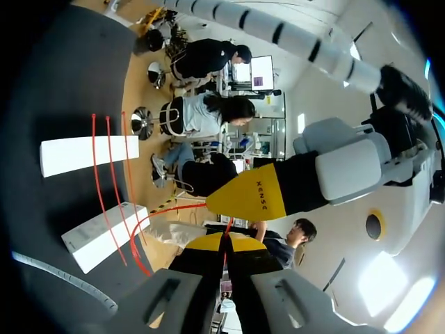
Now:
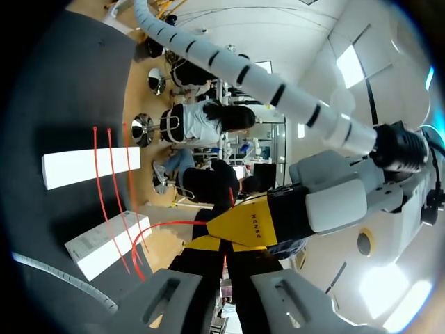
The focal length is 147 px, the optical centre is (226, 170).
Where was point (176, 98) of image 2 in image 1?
[176, 91]
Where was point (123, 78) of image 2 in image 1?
[123, 68]
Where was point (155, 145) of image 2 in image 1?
[154, 139]
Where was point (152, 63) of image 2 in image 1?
[152, 57]
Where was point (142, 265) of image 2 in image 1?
[139, 257]
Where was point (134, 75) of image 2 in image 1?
[134, 68]
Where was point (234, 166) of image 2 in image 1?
[234, 160]
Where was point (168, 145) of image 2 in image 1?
[168, 139]
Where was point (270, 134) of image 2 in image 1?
[270, 129]
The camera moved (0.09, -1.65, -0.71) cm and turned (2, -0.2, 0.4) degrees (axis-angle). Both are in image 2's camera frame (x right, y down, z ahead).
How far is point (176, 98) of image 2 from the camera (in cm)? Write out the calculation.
In image 1: (176, 91)
Lens distortion: too large to triangulate
Depth: about 185.3 cm
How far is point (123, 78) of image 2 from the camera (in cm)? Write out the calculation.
In image 1: (123, 68)
Lens distortion: too large to triangulate
Depth: about 33.1 cm
